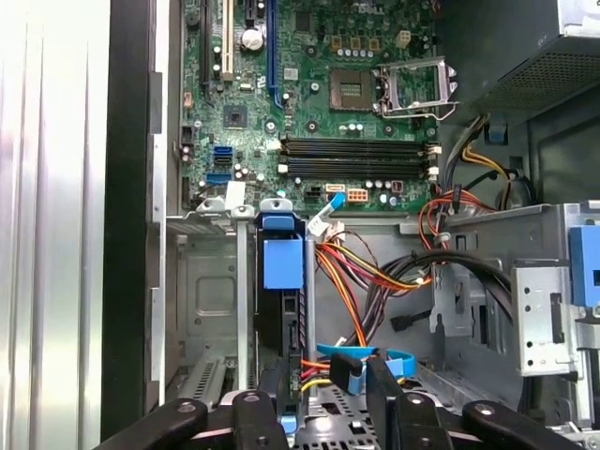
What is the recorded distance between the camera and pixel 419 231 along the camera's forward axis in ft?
1.132

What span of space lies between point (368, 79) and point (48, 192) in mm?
319

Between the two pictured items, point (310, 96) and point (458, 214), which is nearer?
point (458, 214)

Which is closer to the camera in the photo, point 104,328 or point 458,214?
point 104,328

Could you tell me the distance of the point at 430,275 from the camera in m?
0.315

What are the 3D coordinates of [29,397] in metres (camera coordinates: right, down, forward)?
(-0.238, 0.148, 0.322)

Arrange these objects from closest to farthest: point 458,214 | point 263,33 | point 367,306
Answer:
point 367,306 → point 458,214 → point 263,33

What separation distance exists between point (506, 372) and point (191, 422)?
254 millimetres

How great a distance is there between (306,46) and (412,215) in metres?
0.194

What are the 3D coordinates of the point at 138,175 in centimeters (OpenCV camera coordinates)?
(-7.7, -2.6, 17.7)

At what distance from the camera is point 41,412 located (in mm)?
323

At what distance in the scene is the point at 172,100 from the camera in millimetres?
312

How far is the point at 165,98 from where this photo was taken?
0.188 m

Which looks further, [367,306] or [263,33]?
[263,33]

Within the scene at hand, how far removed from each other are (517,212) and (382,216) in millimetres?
134

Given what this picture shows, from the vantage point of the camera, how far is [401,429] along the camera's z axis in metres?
0.093

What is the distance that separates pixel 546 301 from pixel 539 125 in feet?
0.793

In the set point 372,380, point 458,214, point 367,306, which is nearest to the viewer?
point 372,380

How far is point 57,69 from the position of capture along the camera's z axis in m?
0.344

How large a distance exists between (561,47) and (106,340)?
319 millimetres

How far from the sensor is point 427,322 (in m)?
0.365

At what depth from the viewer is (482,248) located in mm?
298

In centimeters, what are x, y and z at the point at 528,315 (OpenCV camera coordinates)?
(12.9, 4.8, 20.7)
